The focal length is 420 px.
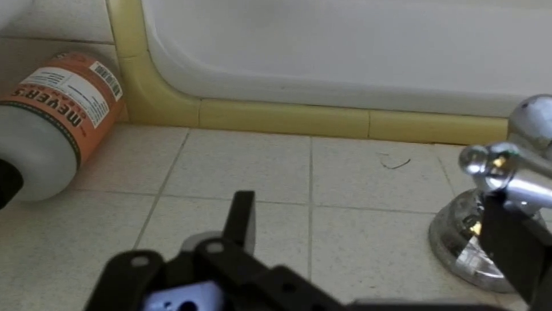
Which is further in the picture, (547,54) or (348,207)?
(547,54)

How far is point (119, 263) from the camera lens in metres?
0.11

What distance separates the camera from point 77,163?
0.28 metres

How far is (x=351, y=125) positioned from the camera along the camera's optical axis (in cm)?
37.6

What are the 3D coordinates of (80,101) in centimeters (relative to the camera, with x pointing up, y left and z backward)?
(3.7, 13.4, -29.3)

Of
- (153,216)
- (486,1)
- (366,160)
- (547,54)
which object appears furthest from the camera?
(486,1)

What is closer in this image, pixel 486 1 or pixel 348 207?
pixel 348 207

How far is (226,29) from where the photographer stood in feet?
1.35

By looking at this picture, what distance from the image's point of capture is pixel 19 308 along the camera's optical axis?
0.745 feet

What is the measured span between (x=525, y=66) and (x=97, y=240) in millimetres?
396

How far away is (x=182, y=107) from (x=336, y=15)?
0.19m

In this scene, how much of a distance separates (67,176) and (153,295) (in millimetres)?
210

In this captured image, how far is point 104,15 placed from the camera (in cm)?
32.7

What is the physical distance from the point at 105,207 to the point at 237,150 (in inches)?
4.43

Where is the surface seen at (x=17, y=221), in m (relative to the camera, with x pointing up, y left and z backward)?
(-0.044, 0.169, -0.279)

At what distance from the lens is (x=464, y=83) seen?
37.8 cm

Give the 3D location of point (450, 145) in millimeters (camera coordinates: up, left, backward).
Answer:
(9, -156, -372)

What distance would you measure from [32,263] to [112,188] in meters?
0.07

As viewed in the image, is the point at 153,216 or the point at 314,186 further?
the point at 314,186

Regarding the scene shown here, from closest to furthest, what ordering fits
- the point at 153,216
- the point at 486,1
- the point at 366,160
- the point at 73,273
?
the point at 73,273
the point at 153,216
the point at 366,160
the point at 486,1

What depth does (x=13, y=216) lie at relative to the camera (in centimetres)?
28.2

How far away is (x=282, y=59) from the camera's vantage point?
0.39 metres

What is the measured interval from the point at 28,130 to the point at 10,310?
10.2cm
